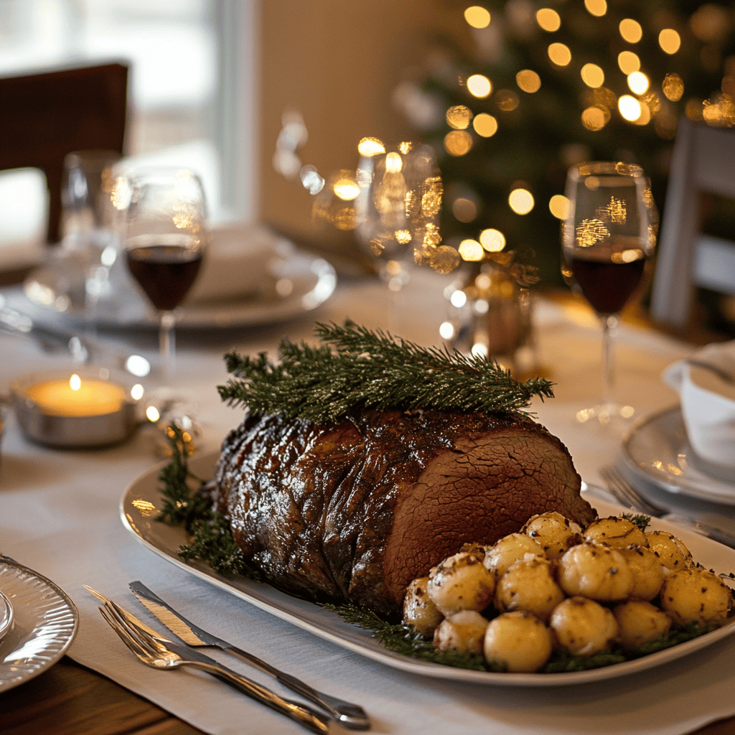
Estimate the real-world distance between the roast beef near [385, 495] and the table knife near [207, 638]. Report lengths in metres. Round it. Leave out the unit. 0.13
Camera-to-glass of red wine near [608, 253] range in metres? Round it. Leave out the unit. 1.12
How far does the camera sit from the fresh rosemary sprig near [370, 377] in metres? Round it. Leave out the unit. 0.89
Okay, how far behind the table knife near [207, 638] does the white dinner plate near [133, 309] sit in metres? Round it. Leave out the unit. 0.51
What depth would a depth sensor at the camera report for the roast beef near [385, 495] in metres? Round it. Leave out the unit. 0.82
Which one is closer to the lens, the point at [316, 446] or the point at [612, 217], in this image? point at [316, 446]
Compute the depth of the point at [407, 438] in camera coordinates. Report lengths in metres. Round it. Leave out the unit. 0.84
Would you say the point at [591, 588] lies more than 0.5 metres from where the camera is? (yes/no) Yes
